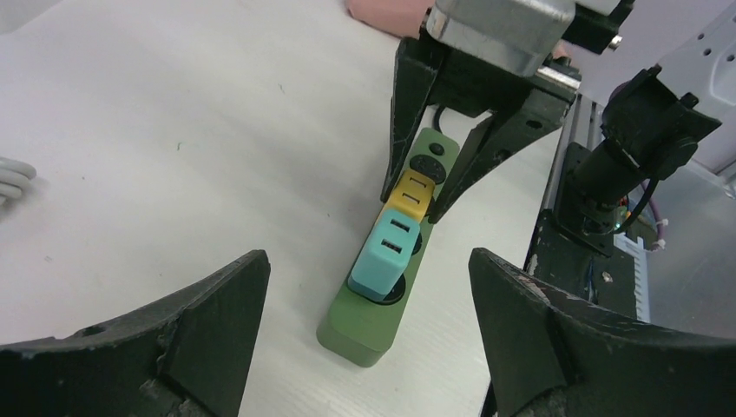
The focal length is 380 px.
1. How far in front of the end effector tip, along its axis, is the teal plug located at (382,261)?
0.032 meters
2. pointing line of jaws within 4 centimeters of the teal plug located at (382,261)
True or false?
False
